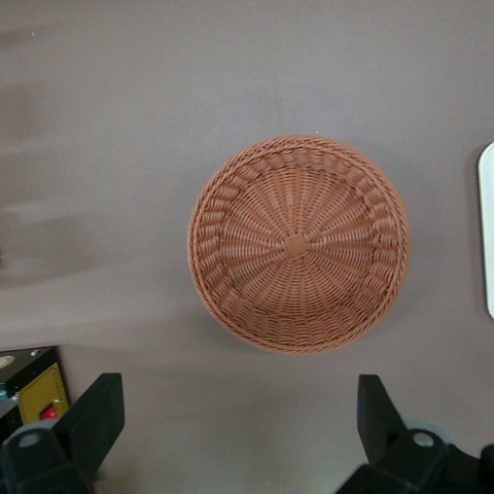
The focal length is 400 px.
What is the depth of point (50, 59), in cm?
54.5
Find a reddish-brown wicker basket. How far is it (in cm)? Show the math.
Location: (298, 236)
Edge pixels: (188, 243), (409, 243)
Apparent size = 409 - 188 = 221 px
Actual size ≈ 28.6 cm
Depth = focal length · actual size / apparent size = 400 · 28.6 / 221 = 51.8 cm
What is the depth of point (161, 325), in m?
0.611
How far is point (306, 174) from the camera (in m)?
0.545
